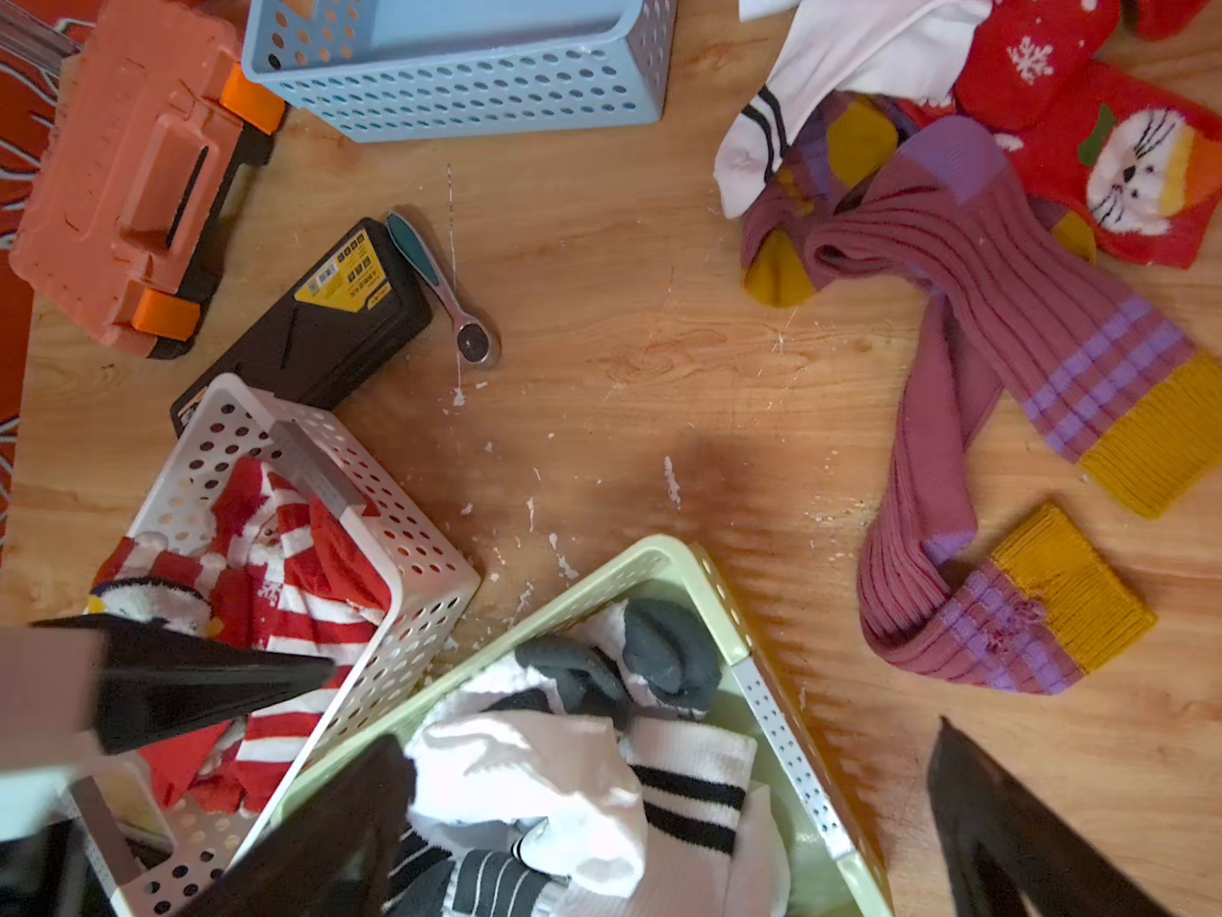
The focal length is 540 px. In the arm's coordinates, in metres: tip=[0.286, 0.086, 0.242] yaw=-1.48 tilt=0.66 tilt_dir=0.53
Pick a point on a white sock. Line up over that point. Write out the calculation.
White sock: pixel (882, 40)
Spot straight below the gripper: (797, 599)
Error right in the picture: about 0.051 m
Error up in the picture: about 0.242 m
Picture right, in the arm's axes = (cos(yaw), sin(yaw)) = (cos(-1.48), sin(-1.48)) = (0.091, -0.996)
Picture up, in the arm's axes = (-sin(yaw), cos(yaw)) = (0.996, 0.091)
Move = error right * picture right + error up * picture up = 0.051 * (0.091, -0.996) + 0.242 * (0.996, 0.091) = (0.246, -0.029) m
Goal = tip + move = (0.286, 0.086) + (0.246, -0.029) = (0.532, 0.057) m
Length of the move = sqrt(0.246^2 + (-0.029)^2) = 0.248 m
Lined up before the move (within 0.02 m)? 0.248 >= 0.02, so no
